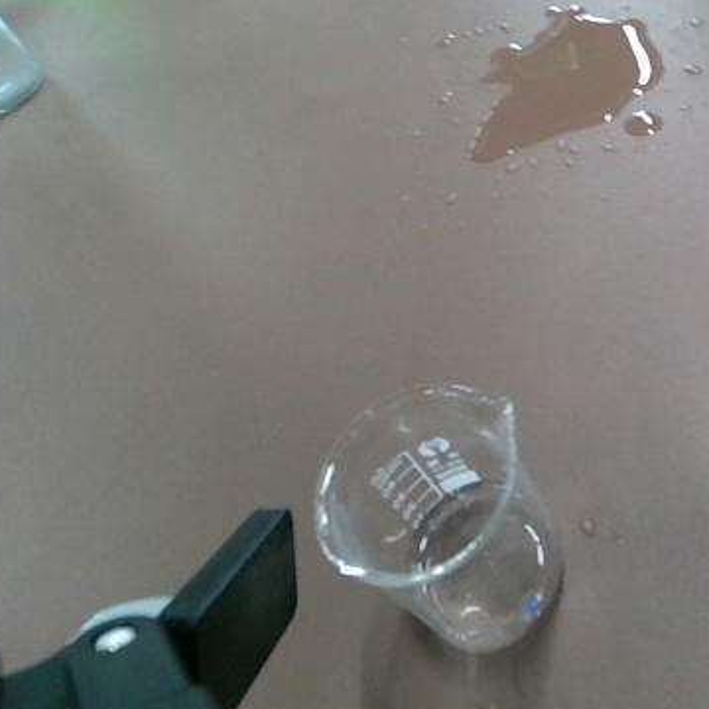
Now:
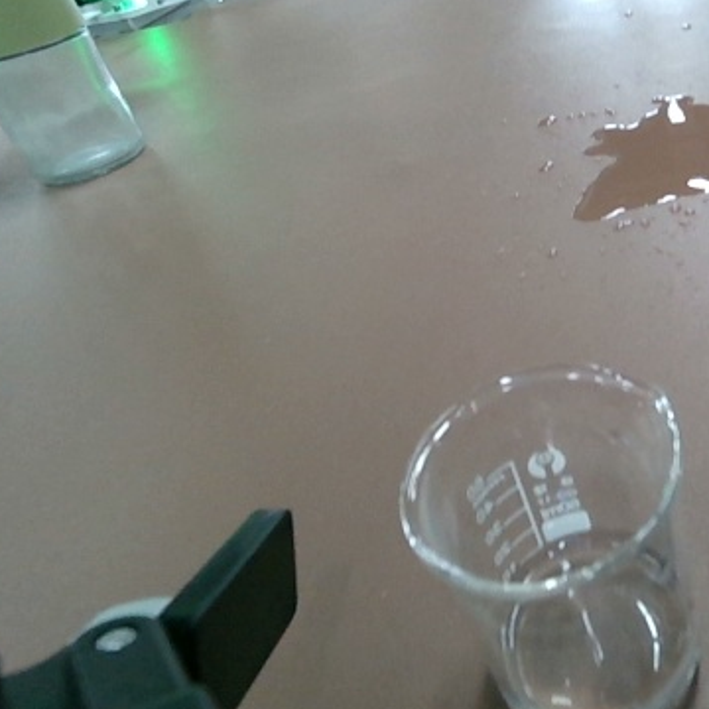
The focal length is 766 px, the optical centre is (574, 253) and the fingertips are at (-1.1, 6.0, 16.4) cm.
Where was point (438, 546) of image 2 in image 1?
[353, 528]
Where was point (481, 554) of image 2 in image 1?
[391, 519]
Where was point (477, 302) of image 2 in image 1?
[387, 256]
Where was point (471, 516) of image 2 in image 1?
[378, 496]
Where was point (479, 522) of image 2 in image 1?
[386, 497]
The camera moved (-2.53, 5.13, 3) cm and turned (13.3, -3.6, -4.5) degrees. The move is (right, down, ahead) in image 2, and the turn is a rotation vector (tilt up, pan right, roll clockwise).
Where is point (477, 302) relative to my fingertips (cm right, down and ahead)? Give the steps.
Match in image 1: (387, 256)
Lens distortion: small
With the camera's turn undone = (387, 256) rotated by (-13.3, 3.6, 4.5) degrees = (427, 423)
Disparity in y = 423 - 302 = 121 px
Pixels from centre = 423 - 253 = 170 px
Depth = (focal length * move down - pixels from centre * move ahead) / disparity = (766 * 5.13 - 170 * 3) / 121 = (3929.58 - 510) / 121 = 3419.58 / 121 = 28.3 cm
Right of the camera = (x - centre x) * depth / focal length = (477 - 574) * 28.3 / 766 = -3.6 cm
Down from the camera = (y - centre y) * depth / focal length = (302 - 253) * 28.3 / 766 = 1.8 cm
Offset = (right, down, depth) - fingertips = (-3.6, 1.8, 28.3) - (-1.1, 6.0, 16.4) = (-2.5, -4.2, 11.9) cm
Between the fingers? no
